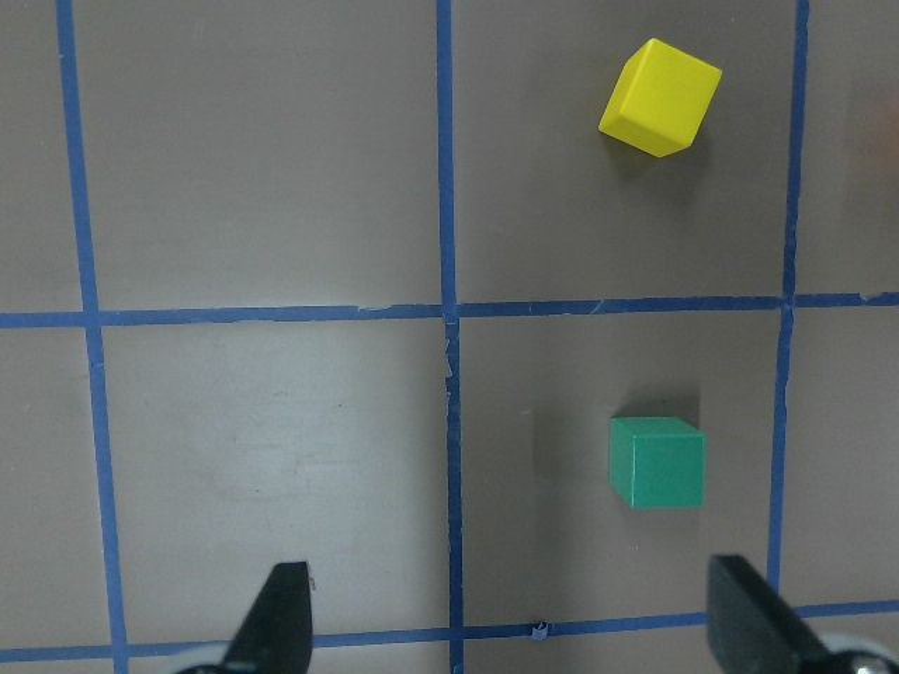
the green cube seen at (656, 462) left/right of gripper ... right
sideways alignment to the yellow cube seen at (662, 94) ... right by 11.2 cm
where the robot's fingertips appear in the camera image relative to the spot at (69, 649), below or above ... above
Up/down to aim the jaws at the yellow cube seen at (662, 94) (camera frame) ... up
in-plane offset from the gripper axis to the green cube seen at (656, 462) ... right by 11.7 cm; down by 5.2 cm
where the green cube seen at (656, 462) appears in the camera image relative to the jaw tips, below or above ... above
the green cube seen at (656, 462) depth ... 42.2 cm
